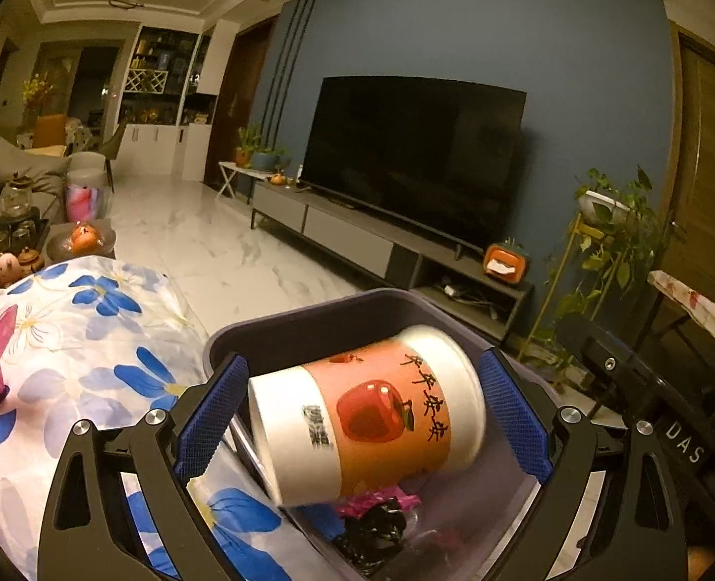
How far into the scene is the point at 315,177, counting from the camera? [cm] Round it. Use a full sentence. From where the picture was taken, the point at 315,177 is about 203 centimetres away.
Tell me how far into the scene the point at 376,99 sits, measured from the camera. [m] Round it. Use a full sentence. Looking through the camera, the point at 376,99 is about 1.57 metres away.
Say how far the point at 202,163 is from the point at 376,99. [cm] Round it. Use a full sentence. The Euclidean distance from the point at 202,163 to the point at 376,99 measures 315 centimetres.
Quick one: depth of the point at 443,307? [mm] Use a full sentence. Along the camera's viewing axis, the point at 443,307 is 1289 millimetres out.
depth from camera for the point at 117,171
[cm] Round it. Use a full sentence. From the lens, the point at 117,171 is about 312 centimetres away.
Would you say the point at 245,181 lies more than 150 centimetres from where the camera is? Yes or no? yes
